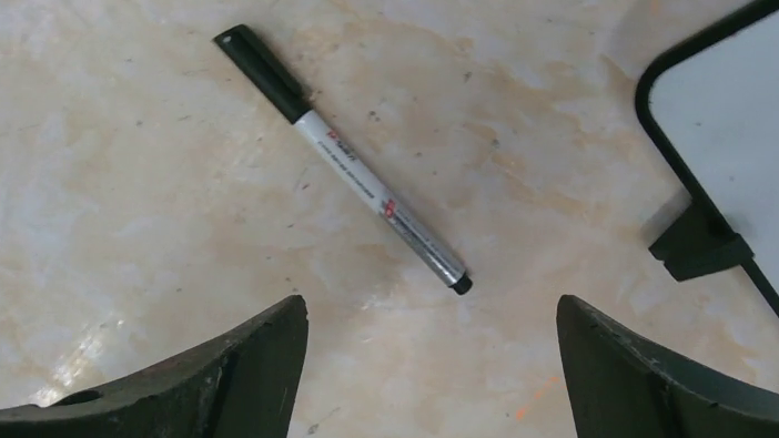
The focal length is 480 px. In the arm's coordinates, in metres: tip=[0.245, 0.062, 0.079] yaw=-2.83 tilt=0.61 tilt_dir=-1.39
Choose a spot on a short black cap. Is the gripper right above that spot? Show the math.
Short black cap: at (240, 43)
Where the gripper would land: (421, 248)
Error right in the image ≈ -0.067 m
Error up in the image ≈ 0.082 m
Image right, in the arm's axes = (cos(yaw), sin(yaw)) = (cos(-2.83), sin(-2.83)) = (-0.952, -0.307)
Image up, in the arm's axes = (-sin(yaw), cos(yaw)) = (0.307, -0.952)
Move = error right × image right + error up × image up = -0.067 × (-0.952, -0.307) + 0.082 × (0.307, -0.952) = (0.089, -0.057) m
Target = tip + move = (0.245, 0.062) + (0.089, -0.057) = (0.334, 0.005) m
Length of the move = √(0.089² + (-0.057)²) = 0.106 m
Lined up (within 0.02 m)? 0.106 ≥ 0.02, so no
